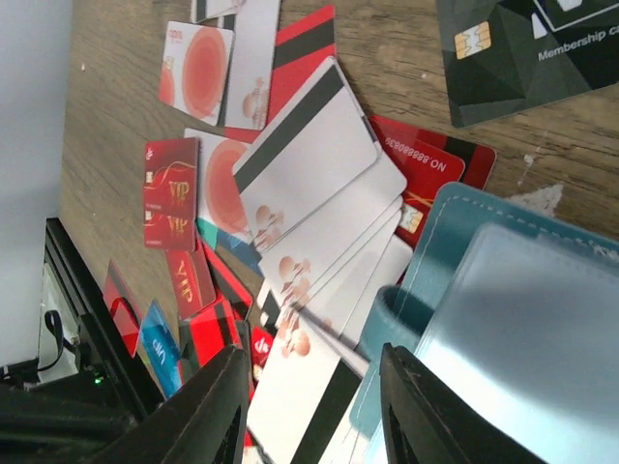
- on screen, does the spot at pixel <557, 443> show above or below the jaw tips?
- The spot at pixel <557, 443> appears below the jaw tips in the picture.
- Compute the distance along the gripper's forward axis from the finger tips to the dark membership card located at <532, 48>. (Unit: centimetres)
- Along the tool axis, the dark membership card located at <532, 48> sits beyond the tool tip by 5.4 centimetres.
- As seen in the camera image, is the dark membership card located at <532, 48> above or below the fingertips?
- The dark membership card located at <532, 48> appears above the fingertips in the camera image.
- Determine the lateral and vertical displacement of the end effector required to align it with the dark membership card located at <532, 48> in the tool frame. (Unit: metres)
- To line the gripper up with the dark membership card located at <532, 48> in its own frame, it should move 0.065 metres right and 0.074 metres up.
